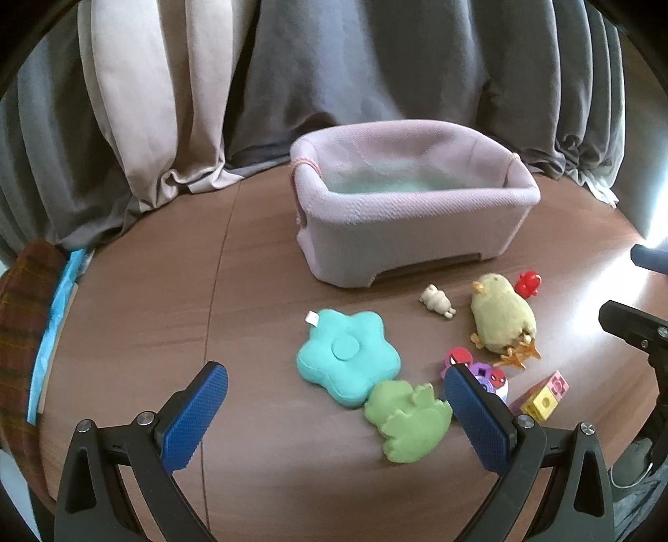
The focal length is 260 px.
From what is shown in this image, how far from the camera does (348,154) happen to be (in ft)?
0.81

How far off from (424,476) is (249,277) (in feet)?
0.84

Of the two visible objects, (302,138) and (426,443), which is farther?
(302,138)

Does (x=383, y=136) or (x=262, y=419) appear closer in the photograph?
(x=262, y=419)

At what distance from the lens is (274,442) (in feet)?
0.57

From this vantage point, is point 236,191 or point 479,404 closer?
point 479,404

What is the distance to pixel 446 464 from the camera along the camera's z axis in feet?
0.49

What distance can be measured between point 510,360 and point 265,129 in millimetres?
463

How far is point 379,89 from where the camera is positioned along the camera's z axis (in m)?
0.37

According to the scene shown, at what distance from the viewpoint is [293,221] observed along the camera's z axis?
32.9cm

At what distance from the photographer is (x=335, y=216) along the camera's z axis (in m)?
0.17

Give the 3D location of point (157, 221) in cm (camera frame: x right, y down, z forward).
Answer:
(-33.1, -12.8, 38.4)

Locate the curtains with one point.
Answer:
(376,63)

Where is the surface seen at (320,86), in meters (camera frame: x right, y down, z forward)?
(-0.024, -0.315, 0.308)

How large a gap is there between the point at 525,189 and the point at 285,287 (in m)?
0.26

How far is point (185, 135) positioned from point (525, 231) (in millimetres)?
571

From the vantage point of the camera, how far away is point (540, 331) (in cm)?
20.4

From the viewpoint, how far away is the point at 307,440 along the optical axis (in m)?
0.17
